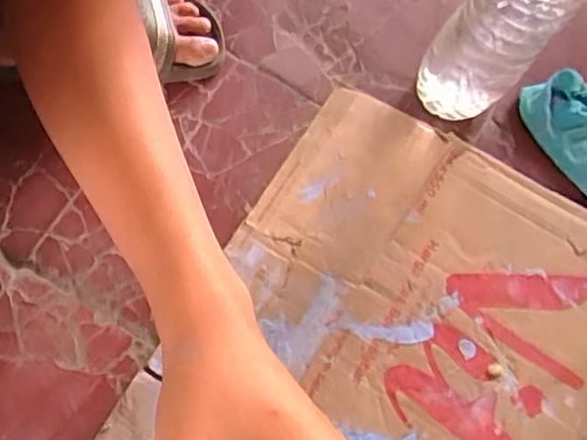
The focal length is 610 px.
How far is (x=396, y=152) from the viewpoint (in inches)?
26.68

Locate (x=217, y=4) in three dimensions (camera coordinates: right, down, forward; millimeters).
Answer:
(-94, -251, 722)

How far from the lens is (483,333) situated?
0.622 meters

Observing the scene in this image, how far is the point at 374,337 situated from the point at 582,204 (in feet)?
0.878

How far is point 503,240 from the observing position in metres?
0.658

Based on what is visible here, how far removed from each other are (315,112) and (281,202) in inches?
4.52

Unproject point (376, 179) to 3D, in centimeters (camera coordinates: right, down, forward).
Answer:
(8.0, -4.1, 66.1)

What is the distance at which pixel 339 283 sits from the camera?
0.609m

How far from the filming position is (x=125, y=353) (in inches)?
21.94

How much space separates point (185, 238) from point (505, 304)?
0.453 metres

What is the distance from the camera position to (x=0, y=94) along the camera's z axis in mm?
612

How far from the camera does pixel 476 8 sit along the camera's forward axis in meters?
0.589

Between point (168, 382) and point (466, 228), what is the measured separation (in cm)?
47.7

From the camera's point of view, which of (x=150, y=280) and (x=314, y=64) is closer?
(x=150, y=280)

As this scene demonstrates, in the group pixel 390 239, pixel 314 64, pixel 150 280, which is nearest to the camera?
pixel 150 280

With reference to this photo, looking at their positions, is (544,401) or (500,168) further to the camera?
(500,168)

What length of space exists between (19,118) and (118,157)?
39.4 centimetres

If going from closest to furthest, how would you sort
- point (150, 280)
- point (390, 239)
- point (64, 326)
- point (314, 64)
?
point (150, 280) → point (64, 326) → point (390, 239) → point (314, 64)

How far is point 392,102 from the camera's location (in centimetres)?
71.9

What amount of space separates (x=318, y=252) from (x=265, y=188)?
87 millimetres

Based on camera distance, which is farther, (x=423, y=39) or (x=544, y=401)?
(x=423, y=39)

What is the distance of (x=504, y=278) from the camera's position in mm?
648

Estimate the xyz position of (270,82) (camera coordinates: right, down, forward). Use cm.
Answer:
(-3.0, -15.3, 69.6)
